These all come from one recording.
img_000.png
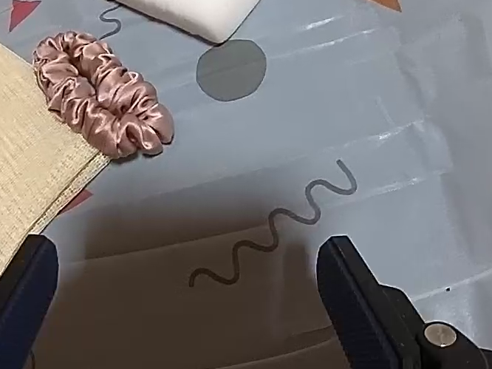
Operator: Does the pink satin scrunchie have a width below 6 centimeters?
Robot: yes
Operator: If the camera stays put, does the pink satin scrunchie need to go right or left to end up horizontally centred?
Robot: right
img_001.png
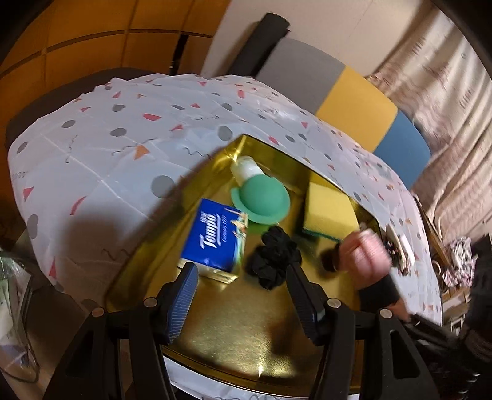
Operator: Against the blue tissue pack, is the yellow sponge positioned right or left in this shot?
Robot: right
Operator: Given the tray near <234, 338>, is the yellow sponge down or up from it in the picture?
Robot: up
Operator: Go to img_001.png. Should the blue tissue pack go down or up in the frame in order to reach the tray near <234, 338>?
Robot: down
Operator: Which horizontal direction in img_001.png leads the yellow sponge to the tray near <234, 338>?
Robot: left
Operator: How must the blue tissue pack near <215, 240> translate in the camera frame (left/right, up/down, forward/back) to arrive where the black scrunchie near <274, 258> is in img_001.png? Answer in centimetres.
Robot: right by 5.4 centimeters, down by 1.9 centimeters, forward by 1.0 centimeters
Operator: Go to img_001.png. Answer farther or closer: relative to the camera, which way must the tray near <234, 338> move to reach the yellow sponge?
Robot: farther
